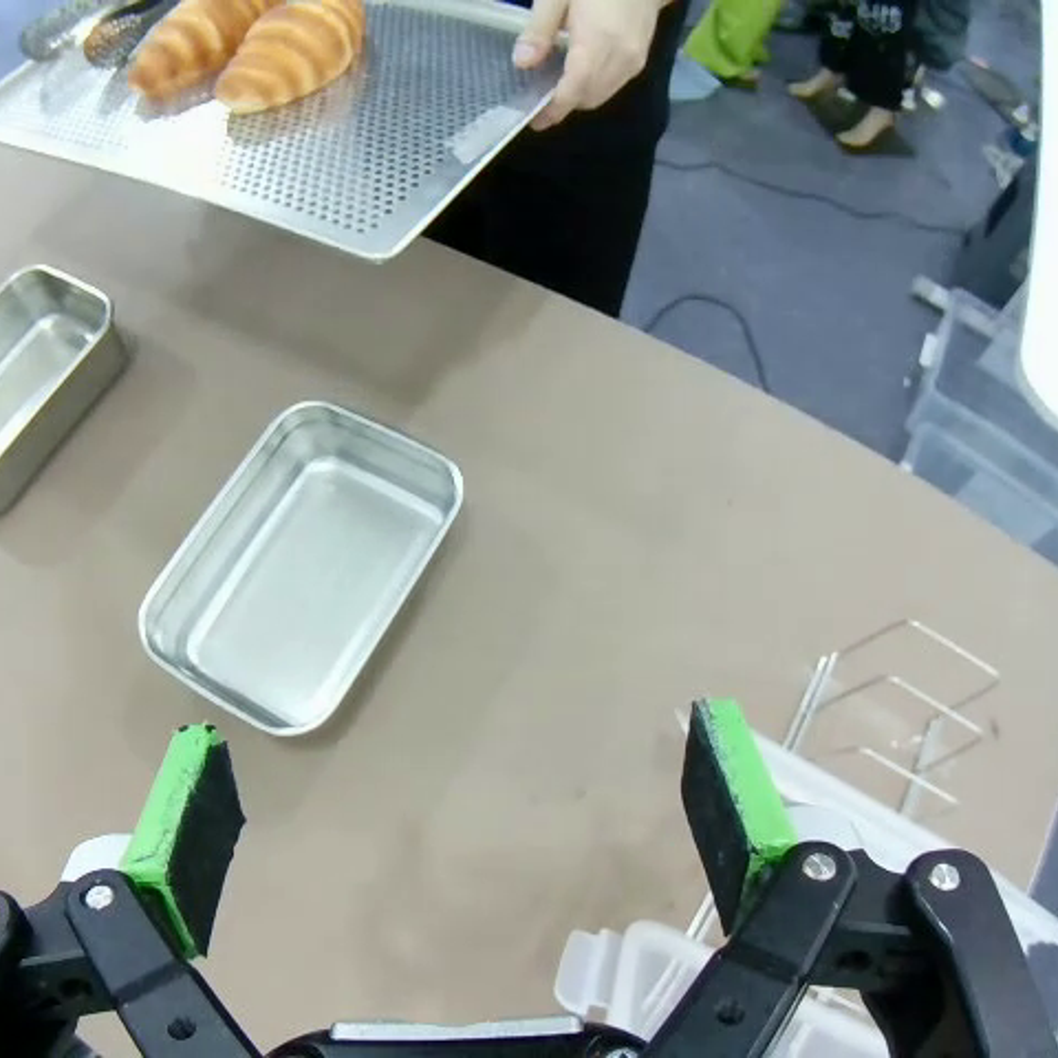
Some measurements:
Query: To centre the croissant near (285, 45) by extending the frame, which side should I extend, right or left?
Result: left
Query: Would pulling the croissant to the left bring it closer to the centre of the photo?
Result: no
